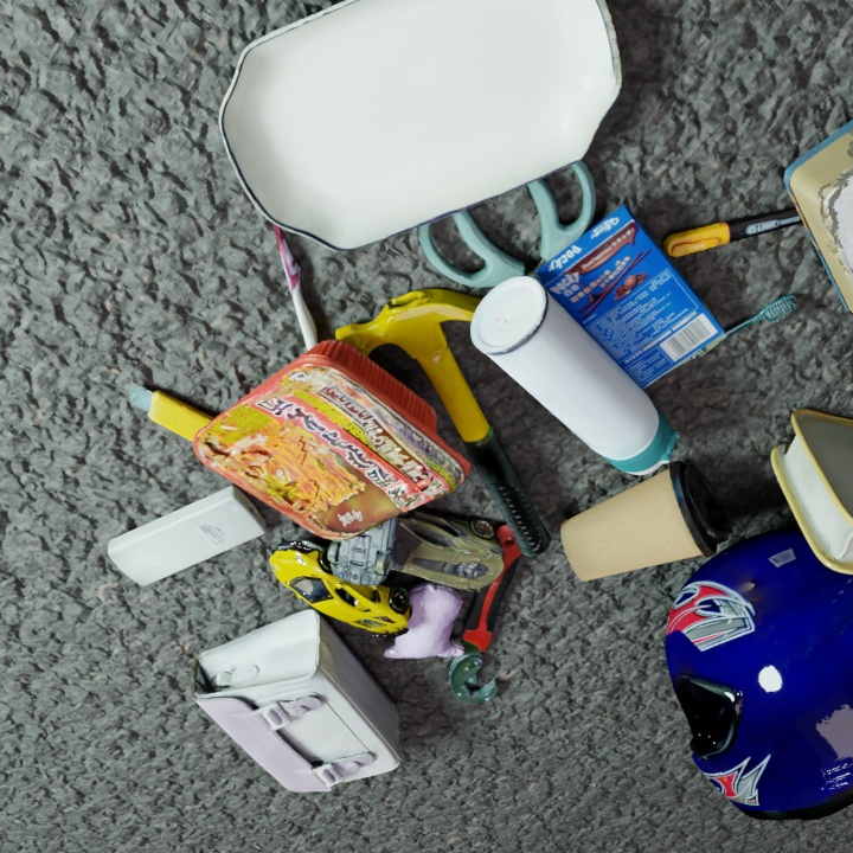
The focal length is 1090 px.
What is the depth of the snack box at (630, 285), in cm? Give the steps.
Edge pixels: (582, 234), (683, 363)
Physical size across the view ≈ 13.0 cm
Size in pixels = sqrt((683 - 582)^2 + (363 - 234)^2) = 164 px
Distance = focal length * physical size / size in pixels = 1090 * 13.0 / 164 = 86.4 cm
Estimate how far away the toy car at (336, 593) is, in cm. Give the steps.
Edge pixels: (270, 554), (407, 624)
Physical size across the view ≈ 14.4 cm
Size in pixels = sqrt((407 - 270)^2 + (624 - 554)^2) = 154 px
Distance = focal length * physical size / size in pixels = 1090 * 14.4 / 154 = 101.9 cm
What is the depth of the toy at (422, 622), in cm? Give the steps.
Edge pixels: (384, 652), (462, 652)
Physical size across the view ≈ 7.9 cm
Size in pixels = 462 - 384 = 78 px
Distance = focal length * physical size / size in pixels = 1090 * 7.9 / 78 = 110.4 cm
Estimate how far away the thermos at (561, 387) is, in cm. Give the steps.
Edge pixels: (487, 292), (661, 467)
Physical size across the view ≈ 19.8 cm
Size in pixels = sqrt((661 - 487)^2 + (467 - 292)^2) = 247 px
Distance = focal length * physical size / size in pixels = 1090 * 19.8 / 247 = 87.4 cm
